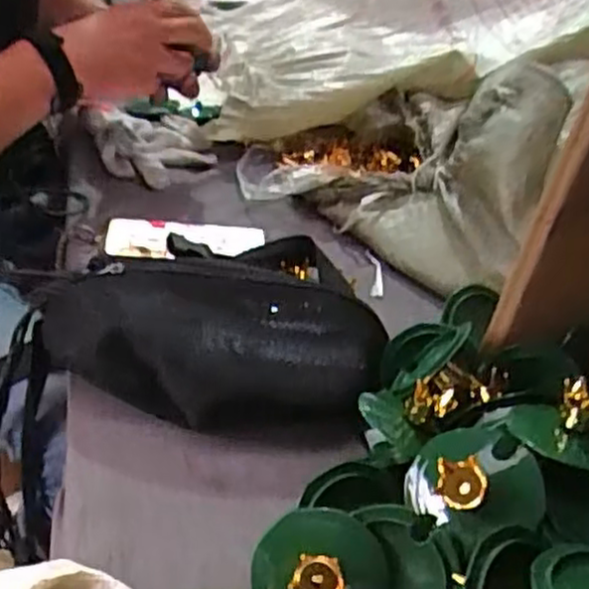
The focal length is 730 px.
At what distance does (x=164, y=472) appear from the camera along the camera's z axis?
49.4 centimetres

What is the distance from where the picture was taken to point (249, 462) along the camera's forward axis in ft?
1.675

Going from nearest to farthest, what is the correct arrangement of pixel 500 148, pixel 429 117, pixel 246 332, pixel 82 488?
pixel 82 488 → pixel 246 332 → pixel 500 148 → pixel 429 117

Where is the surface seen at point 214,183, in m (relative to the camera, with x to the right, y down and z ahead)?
(-0.099, -0.134, 0.893)

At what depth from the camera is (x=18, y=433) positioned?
70.5 centimetres

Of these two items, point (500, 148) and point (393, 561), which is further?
point (500, 148)

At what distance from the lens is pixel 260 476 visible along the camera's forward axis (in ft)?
1.651

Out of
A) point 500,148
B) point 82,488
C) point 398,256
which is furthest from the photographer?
point 398,256

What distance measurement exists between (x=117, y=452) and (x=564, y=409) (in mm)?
293

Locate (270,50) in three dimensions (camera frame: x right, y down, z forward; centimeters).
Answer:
(-4.4, -41.2, 127.1)

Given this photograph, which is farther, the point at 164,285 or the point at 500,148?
the point at 500,148

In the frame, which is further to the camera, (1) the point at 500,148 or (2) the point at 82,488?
(1) the point at 500,148

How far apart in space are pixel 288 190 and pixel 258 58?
46.5 centimetres

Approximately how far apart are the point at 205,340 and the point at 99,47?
357mm

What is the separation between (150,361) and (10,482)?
1.001 ft

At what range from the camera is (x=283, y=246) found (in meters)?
0.694

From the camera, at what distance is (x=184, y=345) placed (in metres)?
0.529

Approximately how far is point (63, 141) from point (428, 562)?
73.2 cm

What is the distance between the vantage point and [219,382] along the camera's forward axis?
1.733ft

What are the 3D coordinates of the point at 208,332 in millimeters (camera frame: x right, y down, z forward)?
(-65, 28, 543)

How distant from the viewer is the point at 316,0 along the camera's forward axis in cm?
127.8

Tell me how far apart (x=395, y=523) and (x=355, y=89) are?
2.124 feet

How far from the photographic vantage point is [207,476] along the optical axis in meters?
0.496
